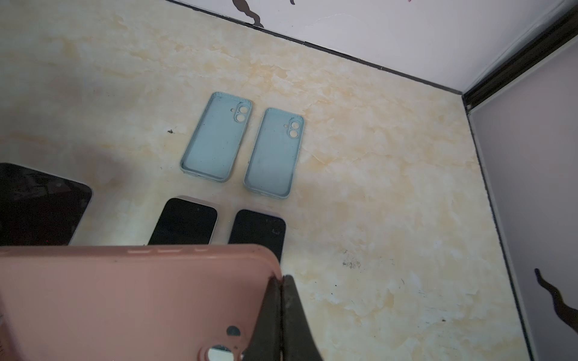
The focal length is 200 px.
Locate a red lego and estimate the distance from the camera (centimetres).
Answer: This image doesn't seem to have a red lego in it.
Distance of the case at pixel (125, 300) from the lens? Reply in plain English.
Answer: The range from the camera to the case at pixel (125, 300) is 9.5 centimetres.
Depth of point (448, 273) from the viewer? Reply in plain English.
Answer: Seen from the camera, point (448, 273) lies at a depth of 30.2 centimetres.
